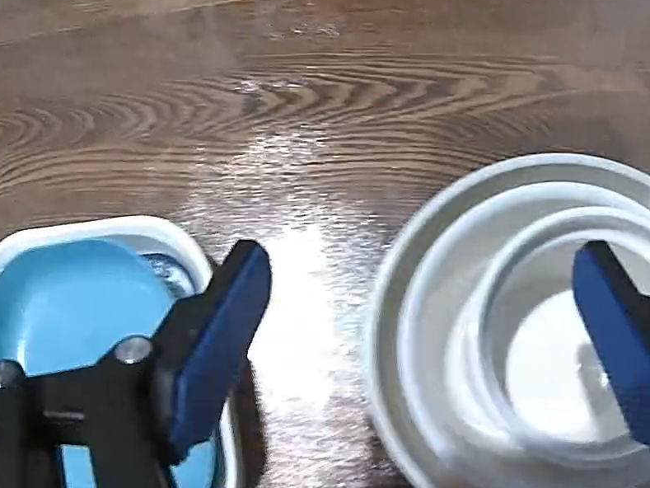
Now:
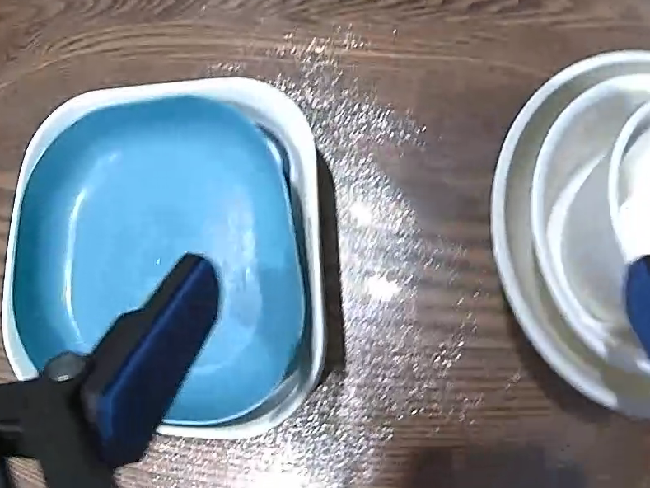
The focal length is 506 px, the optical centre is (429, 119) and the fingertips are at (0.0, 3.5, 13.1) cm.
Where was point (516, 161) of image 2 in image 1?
[393, 298]
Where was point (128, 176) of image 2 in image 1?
[60, 313]
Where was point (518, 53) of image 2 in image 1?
[428, 149]
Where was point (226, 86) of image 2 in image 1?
[132, 226]
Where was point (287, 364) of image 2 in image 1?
out of view
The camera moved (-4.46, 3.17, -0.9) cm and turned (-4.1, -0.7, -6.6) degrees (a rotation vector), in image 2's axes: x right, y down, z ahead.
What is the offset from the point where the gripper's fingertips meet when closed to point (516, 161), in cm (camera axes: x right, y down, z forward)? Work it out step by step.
Match in image 1: (393, 298)
Lens distortion: small
Without the rotation = (393, 298) rotated by (4.1, 0.7, 6.6) degrees = (382, 253)
Disparity in x = 382 - 516 = -134 px
Pixels from centre = 382 - 429 = -47 px
Depth = (focal length * move right - pixels from centre * move ahead) / disparity = (506 * (-4.46) - (-47) * (-0.9)) / (-134) = (-2256.76 - 42.3) / (-134) = -2299.06 / (-134) = 17.2 cm
Right of the camera = (x - centre x) * depth / focal length = (516 - 429) * 17.2 / 506 = 3.0 cm
Down from the camera = (y - centre y) * depth / focal length = (161 - 119) * 17.2 / 506 = 1.4 cm
Offset = (right, down, depth) - fingertips = (3.0, 1.4, 17.2) - (0.0, 3.5, 13.1) = (3.0, -2.1, 4.1) cm
Is that point where the fingertips would close? no
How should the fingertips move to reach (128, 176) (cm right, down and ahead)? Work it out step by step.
Match in image 1: (60, 313)
Lens distortion: too large to triangulate
Depth ≈ 19.7 cm
Right of the camera ≈ -13.5 cm
Down from the camera ≈ 2.6 cm
Offset = (right, down, depth) - fingertips = (-13.5, 2.6, 19.7) - (0.0, 3.5, 13.1) = (-13.5, -0.9, 6.6) cm
Is that point where the fingertips would close? no
